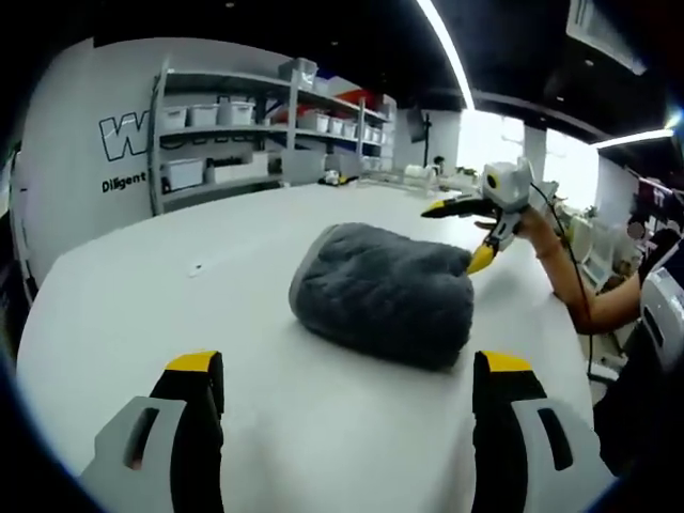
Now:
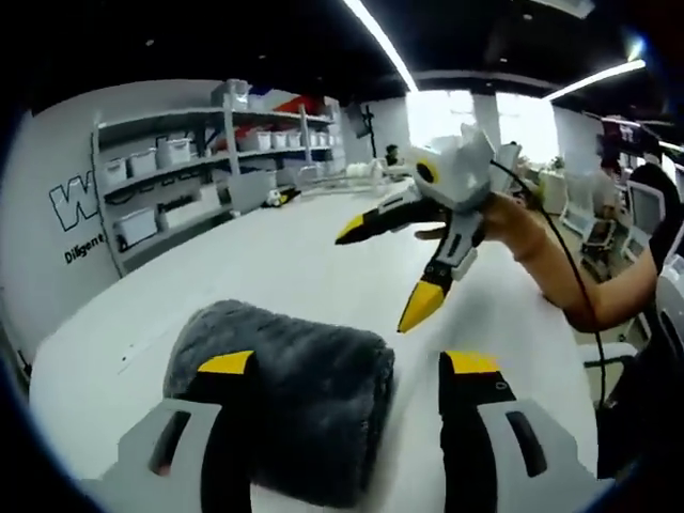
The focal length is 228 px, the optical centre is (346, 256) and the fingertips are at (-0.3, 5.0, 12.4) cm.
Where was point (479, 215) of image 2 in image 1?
[518, 215]
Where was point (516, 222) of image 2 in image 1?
[541, 228]
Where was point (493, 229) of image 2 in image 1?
[524, 229]
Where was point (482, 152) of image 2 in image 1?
[526, 176]
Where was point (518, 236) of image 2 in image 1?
[541, 239]
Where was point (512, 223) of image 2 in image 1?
[538, 228]
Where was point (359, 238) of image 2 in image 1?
[438, 216]
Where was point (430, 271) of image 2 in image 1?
[486, 241]
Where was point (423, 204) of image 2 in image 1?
[484, 203]
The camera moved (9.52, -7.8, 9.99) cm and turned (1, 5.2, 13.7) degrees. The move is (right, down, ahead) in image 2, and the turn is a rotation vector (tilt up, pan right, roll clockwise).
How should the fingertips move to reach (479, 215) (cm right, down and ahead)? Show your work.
In image 1: (518, 215)
Lens distortion: too large to triangulate
Depth by eye ≈ 21.2 cm
Right of the camera ≈ 14.2 cm
Down from the camera ≈ -4.4 cm
From the fingertips = (right, down, depth) - fingertips = (14.2, -4.4, 21.2) - (-0.3, 5.0, 12.4) = (14.5, -9.4, 8.8) cm
Between the fingers? no
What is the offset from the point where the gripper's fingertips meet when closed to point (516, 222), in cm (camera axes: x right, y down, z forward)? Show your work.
In image 1: (541, 228)
Lens distortion: too large to triangulate
Depth by eye ≈ 21.9 cm
Right of the camera ≈ 20.8 cm
Down from the camera ≈ -4.1 cm
From the fingertips = (right, down, depth) - fingertips = (20.8, -4.1, 21.9) - (-0.3, 5.0, 12.4) = (21.1, -9.1, 9.5) cm
Between the fingers? no
